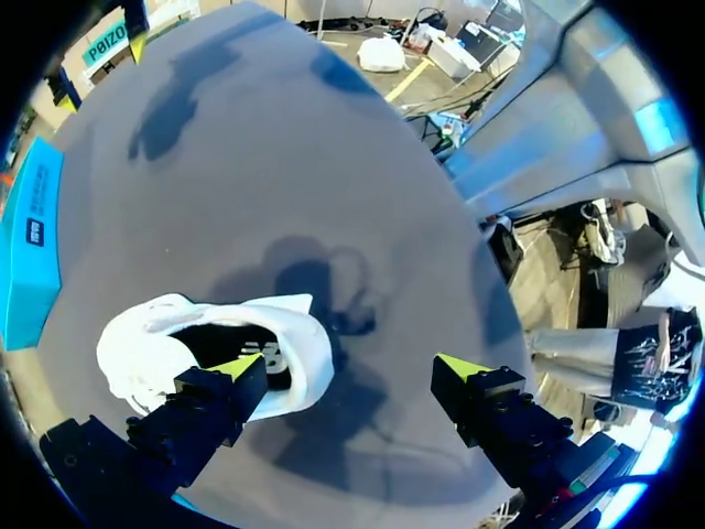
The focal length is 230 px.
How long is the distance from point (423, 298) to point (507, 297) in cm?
15.0

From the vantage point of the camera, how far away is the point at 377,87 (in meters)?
1.190

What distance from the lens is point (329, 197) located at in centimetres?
25.3

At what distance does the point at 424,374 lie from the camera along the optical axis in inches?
9.95

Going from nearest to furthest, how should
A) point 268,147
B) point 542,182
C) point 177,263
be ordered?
point 177,263 < point 268,147 < point 542,182

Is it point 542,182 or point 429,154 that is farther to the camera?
point 542,182

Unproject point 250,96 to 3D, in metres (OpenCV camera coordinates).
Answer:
(-0.146, -0.253, 0.247)

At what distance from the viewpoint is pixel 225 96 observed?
0.240m

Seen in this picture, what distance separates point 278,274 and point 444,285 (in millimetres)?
193

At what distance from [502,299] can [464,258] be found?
0.094 metres

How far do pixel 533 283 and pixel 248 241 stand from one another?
1.735 meters

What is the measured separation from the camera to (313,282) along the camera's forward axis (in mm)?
240

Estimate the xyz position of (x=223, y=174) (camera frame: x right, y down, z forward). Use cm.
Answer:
(-15.3, -11.4, 23.2)

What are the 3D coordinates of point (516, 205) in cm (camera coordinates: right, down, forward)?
(46.1, -17.9, 51.3)

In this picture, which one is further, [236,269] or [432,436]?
[432,436]

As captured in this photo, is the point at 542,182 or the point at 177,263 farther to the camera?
the point at 542,182

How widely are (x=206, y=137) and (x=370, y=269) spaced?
0.917 feet

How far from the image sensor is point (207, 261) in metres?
0.221

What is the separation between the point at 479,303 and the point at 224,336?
0.306 m

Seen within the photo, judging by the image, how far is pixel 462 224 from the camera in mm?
283

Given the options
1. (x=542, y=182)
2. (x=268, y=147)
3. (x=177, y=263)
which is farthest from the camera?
(x=542, y=182)

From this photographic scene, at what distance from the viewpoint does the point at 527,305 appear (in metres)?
1.231

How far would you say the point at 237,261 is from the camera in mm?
227
